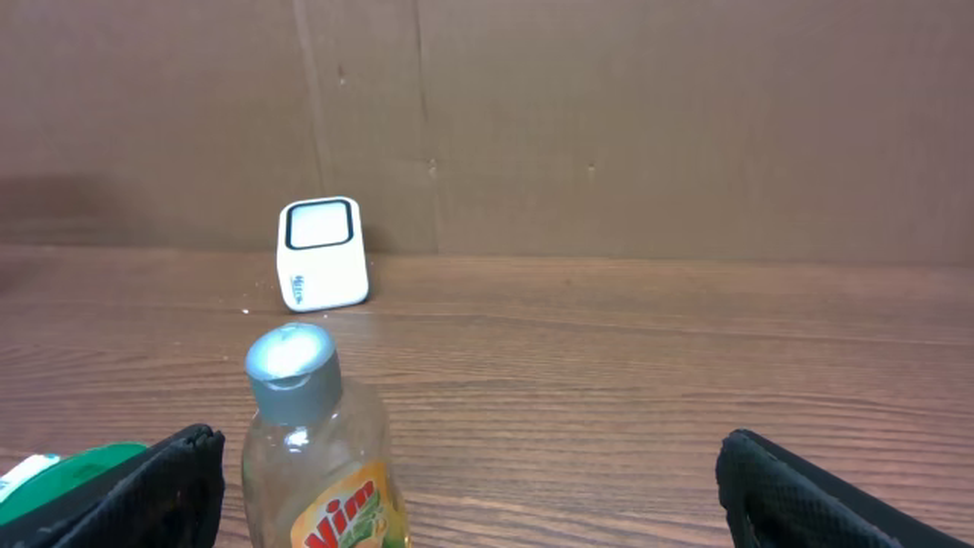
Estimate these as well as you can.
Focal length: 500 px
Q: does the gripper need to shift left to line up with the bottle located at x=323, y=500
A: Yes.
Q: How far forward is the bottle located at x=323, y=500, measured from the fingertips along where the gripper points? Reply in plain English.
A: For the fingertips to be even with the bottle located at x=323, y=500, the arm must advance 6 cm.
Q: how far to the white barcode scanner located at x=323, y=274 from the fingertips
Reply in plain English.
A: The gap from the gripper tips to the white barcode scanner located at x=323, y=274 is around 45 cm.
